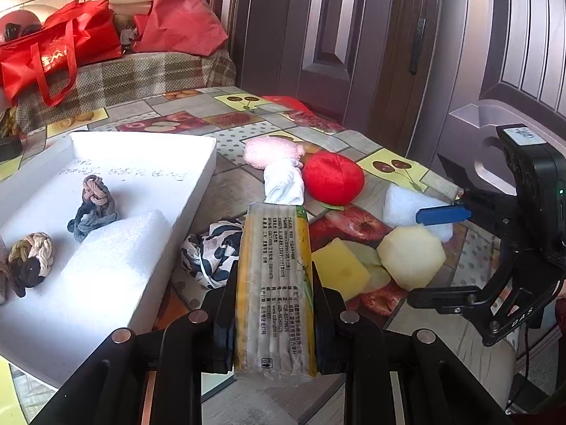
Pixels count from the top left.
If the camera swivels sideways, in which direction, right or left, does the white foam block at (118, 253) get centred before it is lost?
Left
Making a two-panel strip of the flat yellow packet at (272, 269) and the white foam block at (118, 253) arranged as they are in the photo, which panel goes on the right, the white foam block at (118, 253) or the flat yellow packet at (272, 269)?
The flat yellow packet
